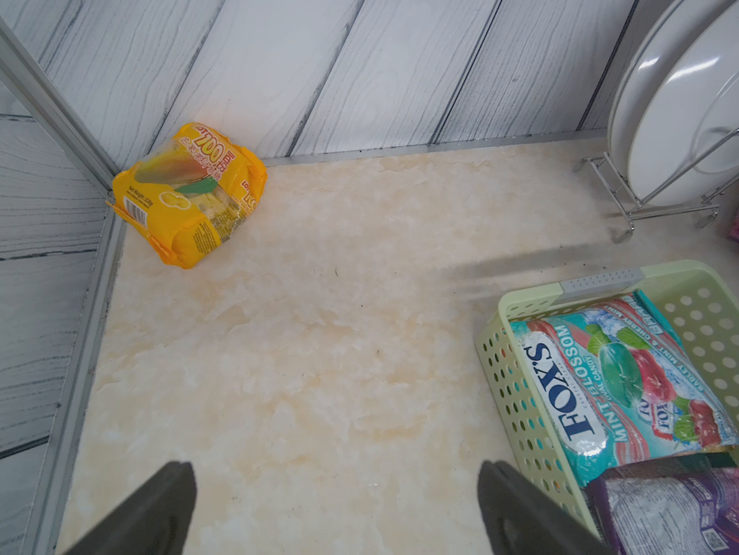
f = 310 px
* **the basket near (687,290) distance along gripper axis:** 21.1 centimeters
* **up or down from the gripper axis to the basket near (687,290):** down
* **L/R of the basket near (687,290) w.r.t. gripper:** right
